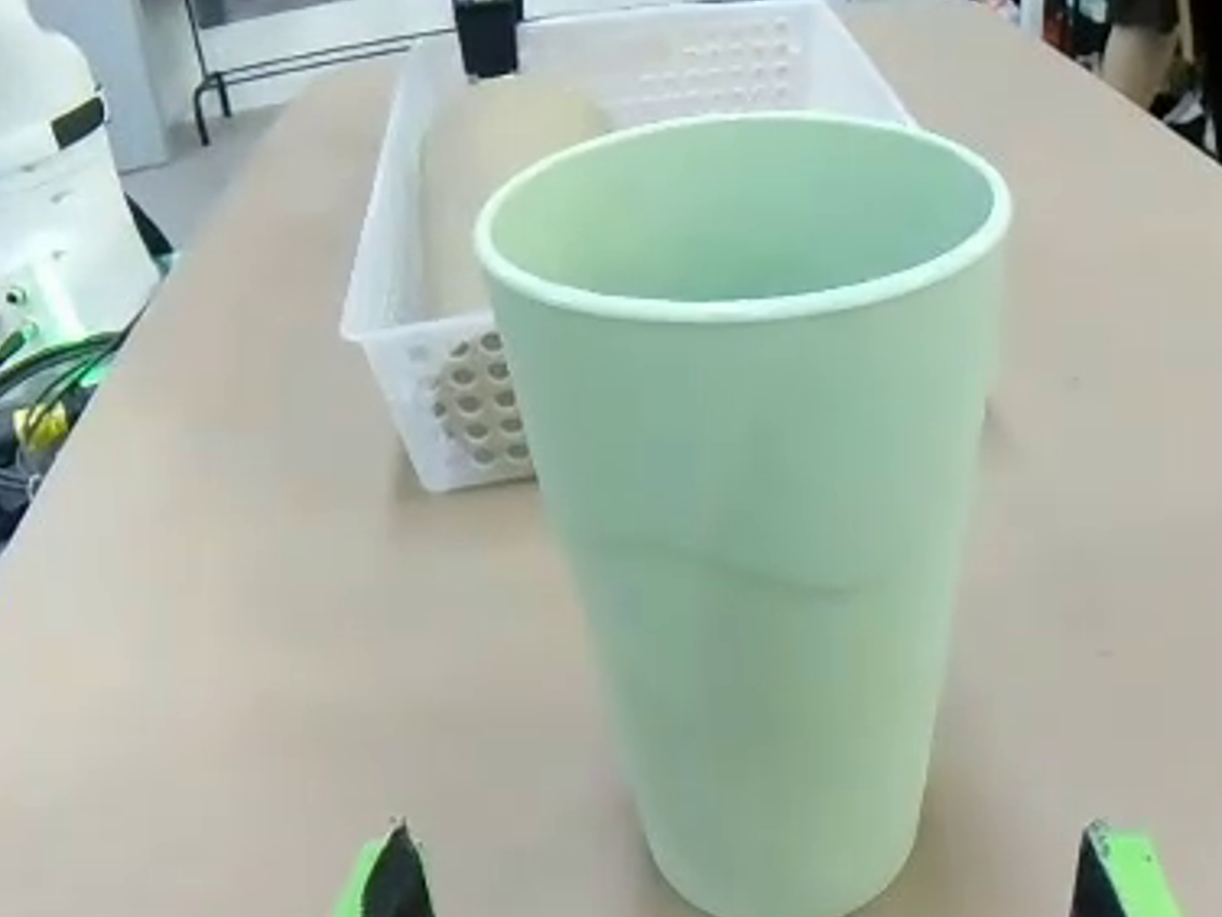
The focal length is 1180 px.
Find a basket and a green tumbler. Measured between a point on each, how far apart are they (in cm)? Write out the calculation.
Basket: at (440, 336), depth: about 35.0 cm
Green tumbler: at (749, 541), depth: about 18.3 cm
Gap in the image plane: about 11.2 cm
Depth gap = 35.0 - 18.3 = 16.7 cm
Total distance = sqrt(gap in the image plane^2 + depth gap^2) = sqrt(11.2^2 + 16.7^2) = 20.1 cm
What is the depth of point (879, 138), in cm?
21.3
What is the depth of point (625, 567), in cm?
19.5
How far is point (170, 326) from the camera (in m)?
0.534
